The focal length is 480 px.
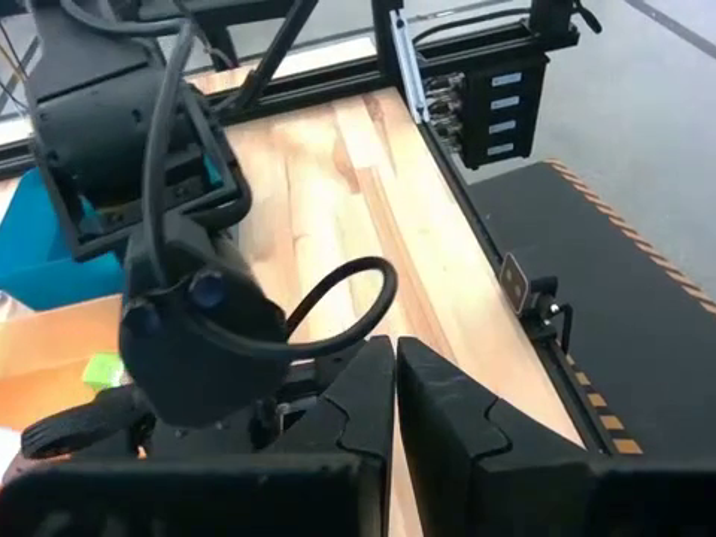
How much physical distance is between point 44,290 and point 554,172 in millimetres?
1720

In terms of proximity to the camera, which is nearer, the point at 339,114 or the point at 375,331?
the point at 375,331

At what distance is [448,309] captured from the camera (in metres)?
0.442

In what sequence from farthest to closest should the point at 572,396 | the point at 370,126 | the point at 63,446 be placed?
the point at 370,126 → the point at 572,396 → the point at 63,446

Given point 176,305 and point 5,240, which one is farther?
point 5,240

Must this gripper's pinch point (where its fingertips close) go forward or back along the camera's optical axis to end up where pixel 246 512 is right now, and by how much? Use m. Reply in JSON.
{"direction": "back", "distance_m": 0.075}

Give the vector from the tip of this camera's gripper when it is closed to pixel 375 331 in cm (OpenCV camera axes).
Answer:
(0.7, 3.7, 32.5)

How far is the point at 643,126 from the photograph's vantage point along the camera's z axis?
1921mm

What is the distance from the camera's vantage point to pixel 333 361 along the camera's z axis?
0.907ft

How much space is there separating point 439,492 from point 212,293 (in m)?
0.118

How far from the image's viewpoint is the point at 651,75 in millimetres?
2144

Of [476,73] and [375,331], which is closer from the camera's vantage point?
[375,331]

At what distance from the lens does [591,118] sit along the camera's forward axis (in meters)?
1.996

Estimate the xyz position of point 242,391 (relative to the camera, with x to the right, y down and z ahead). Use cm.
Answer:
(-4.4, 4.7, 18.1)

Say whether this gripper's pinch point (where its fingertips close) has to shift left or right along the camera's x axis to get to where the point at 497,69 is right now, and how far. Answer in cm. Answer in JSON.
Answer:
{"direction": "right", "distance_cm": 20.0}

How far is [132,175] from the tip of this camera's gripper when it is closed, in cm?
15.9

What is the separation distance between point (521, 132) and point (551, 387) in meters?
0.558

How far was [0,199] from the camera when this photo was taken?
2.184 feet

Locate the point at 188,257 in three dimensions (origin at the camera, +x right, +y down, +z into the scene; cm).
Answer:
(-5.8, -0.4, 16.5)

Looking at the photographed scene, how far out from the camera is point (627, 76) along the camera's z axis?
7.081 ft

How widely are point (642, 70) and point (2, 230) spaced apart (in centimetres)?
250.0

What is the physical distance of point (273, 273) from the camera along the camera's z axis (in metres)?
0.498

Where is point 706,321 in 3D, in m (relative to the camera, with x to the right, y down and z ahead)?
(0.957, 0.146, 1.330)

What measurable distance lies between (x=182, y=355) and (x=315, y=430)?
12.1 centimetres

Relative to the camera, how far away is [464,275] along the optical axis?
46.7cm

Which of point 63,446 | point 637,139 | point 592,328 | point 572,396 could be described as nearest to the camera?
point 63,446

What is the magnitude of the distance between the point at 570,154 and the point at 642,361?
91.3 centimetres
